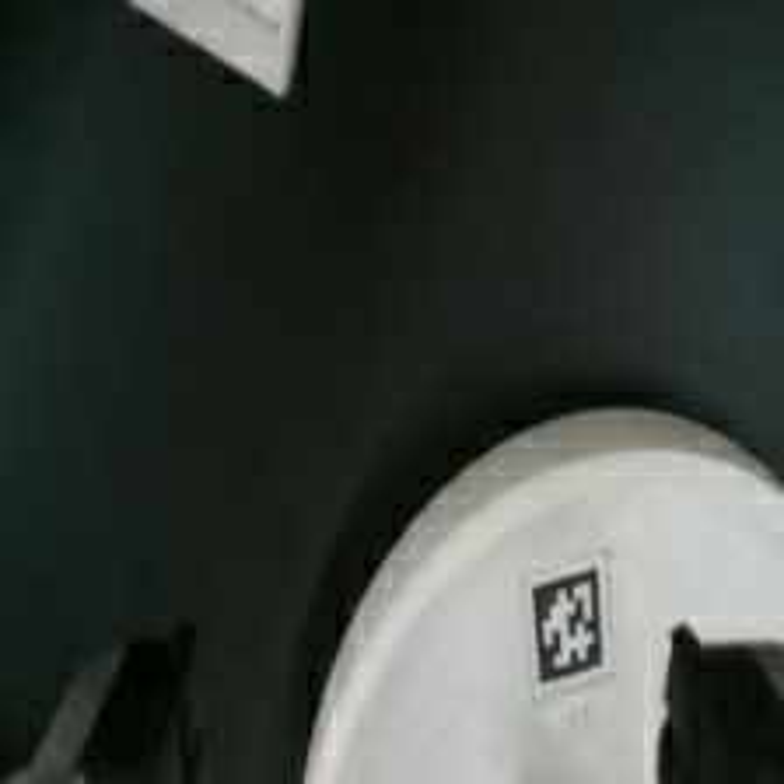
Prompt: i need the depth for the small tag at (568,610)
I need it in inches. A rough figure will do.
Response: ~7 in.

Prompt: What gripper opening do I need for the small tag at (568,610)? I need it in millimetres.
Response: ~26 mm.

